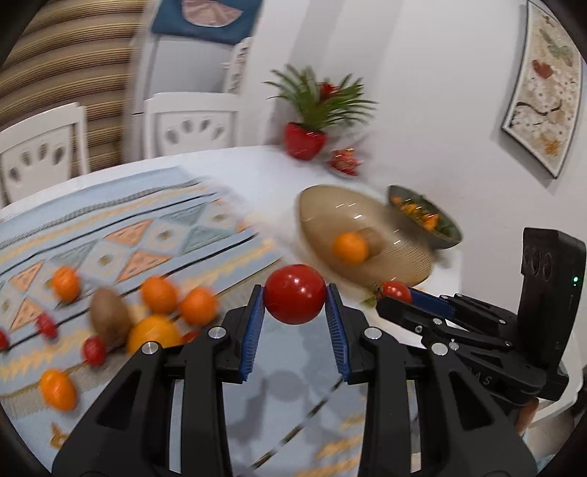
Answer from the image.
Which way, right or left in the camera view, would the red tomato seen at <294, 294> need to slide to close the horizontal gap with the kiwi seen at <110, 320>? left
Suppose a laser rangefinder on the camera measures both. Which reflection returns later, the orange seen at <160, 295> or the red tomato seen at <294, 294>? the orange
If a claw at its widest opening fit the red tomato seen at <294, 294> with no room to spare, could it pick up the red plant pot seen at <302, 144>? no
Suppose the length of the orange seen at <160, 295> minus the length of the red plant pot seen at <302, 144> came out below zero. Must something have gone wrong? no
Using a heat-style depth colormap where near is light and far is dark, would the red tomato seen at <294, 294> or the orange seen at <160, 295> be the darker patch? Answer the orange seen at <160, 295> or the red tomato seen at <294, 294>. the orange
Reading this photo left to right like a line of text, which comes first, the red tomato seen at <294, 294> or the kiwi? the kiwi
